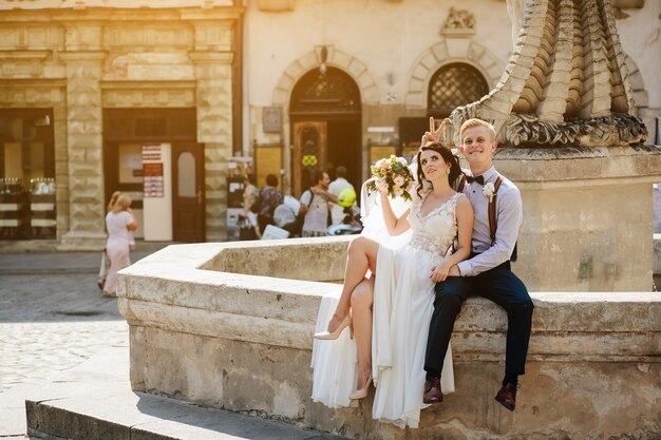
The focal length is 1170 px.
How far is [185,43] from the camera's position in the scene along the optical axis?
75.7 feet

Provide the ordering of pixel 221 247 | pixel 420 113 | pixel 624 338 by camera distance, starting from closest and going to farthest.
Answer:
pixel 624 338
pixel 221 247
pixel 420 113

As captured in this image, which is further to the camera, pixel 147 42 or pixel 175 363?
pixel 147 42

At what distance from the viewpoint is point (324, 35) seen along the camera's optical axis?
23.3 metres

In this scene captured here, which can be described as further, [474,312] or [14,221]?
[14,221]

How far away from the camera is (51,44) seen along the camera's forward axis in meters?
23.2

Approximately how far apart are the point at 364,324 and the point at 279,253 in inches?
118

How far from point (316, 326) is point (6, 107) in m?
19.0

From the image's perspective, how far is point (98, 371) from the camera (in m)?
7.50

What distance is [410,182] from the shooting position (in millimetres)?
6195

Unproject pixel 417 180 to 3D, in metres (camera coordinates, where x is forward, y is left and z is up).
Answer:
(6.16, -0.46, 0.21)

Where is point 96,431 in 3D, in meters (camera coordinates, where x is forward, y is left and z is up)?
(6.31, 1.26, -1.14)

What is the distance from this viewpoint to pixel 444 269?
564cm

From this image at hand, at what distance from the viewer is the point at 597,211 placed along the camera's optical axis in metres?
7.61

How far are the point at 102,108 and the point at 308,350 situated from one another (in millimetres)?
18090

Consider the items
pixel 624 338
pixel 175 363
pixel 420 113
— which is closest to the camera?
pixel 624 338

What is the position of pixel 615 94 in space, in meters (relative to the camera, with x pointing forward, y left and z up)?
(7.86, -1.92, 0.85)

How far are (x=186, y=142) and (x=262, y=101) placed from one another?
68.2 inches

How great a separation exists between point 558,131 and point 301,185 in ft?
53.2

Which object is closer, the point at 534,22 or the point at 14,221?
the point at 534,22

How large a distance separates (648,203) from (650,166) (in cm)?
31

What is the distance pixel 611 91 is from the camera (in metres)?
7.82

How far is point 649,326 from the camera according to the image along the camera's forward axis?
5.36 metres
